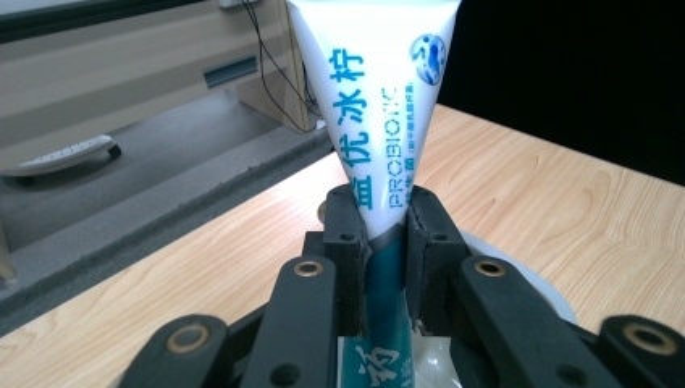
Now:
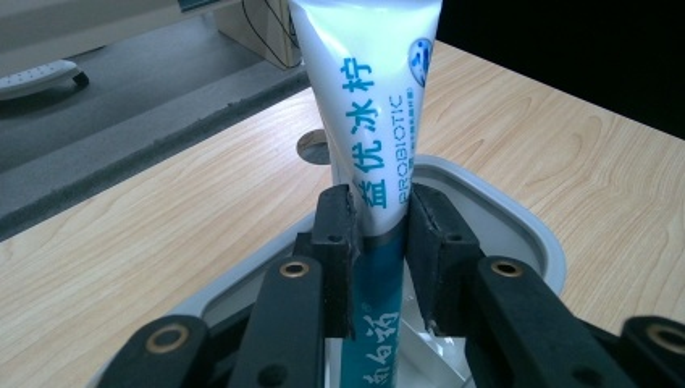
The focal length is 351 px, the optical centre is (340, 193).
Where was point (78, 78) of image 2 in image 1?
[112, 150]
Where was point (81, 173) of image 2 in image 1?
[109, 239]
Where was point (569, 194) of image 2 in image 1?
[585, 250]
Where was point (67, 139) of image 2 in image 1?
[98, 207]
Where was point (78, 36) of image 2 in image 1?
[116, 114]
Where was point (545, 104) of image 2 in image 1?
[552, 161]
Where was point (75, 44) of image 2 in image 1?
[113, 121]
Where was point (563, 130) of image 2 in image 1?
[572, 186]
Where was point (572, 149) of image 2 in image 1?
[584, 204]
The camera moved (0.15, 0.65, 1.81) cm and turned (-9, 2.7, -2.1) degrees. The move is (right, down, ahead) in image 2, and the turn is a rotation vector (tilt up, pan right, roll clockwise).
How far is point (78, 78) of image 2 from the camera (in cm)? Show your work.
Same point in image 1: (112, 150)
Lens distortion: small
With the camera's turn undone = (112, 150) rotated by (9, -2.7, 2.1) degrees = (82, 81)
Parallax in x = 82 - 78 = 4 px, too small to triangulate
Estimated depth ≈ 144.3 cm
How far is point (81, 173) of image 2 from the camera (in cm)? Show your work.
Same point in image 1: (109, 239)
Lens distortion: small
With the camera's turn undone = (109, 239) rotated by (9, -2.7, 2.1) degrees = (86, 175)
Parallax in x = 86 - 81 = 5 px, too small to triangulate
Estimated depth ≈ 109.2 cm
